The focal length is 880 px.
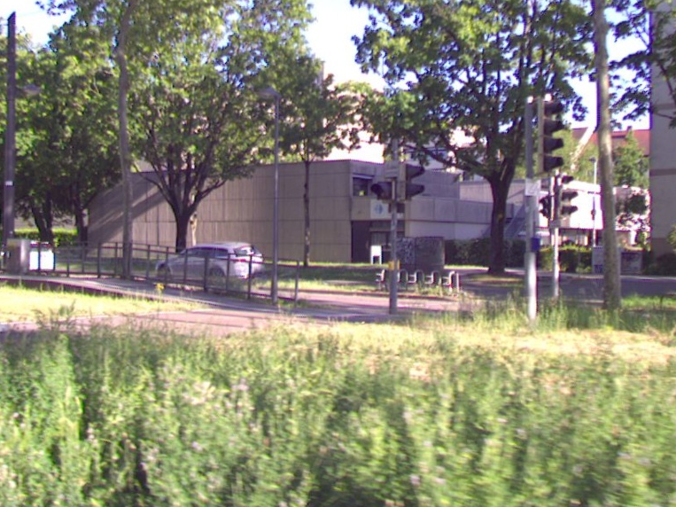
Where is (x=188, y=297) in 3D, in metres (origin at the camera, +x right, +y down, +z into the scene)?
(-3.41, 0.95, 19.89)

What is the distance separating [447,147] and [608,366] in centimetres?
2646

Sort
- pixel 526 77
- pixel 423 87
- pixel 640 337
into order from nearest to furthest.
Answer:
pixel 640 337, pixel 526 77, pixel 423 87

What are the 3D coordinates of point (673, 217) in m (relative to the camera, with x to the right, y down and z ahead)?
(14.30, -1.55, 38.81)

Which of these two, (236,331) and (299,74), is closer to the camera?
(236,331)

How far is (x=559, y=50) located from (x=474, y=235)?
56.1 feet

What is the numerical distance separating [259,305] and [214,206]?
1396 inches

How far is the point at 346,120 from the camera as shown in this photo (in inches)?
1305

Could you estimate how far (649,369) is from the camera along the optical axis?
30.4ft

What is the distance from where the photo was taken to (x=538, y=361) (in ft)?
31.1

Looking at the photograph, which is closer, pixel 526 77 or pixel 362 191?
pixel 526 77

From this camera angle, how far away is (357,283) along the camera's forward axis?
3268cm

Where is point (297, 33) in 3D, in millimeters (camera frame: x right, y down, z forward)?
(-1994, -10310, 42044)

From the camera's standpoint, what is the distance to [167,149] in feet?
144

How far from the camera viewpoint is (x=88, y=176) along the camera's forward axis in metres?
47.6

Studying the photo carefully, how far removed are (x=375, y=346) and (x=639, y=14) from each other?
63.9 ft

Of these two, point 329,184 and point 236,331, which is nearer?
point 236,331

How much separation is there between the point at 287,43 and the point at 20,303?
27.2 meters

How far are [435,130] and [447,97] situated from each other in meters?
1.87

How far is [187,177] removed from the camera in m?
52.6

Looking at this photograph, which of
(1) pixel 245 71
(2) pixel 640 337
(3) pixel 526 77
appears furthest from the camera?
(1) pixel 245 71

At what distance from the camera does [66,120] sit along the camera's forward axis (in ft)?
159

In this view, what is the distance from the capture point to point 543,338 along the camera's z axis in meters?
12.3
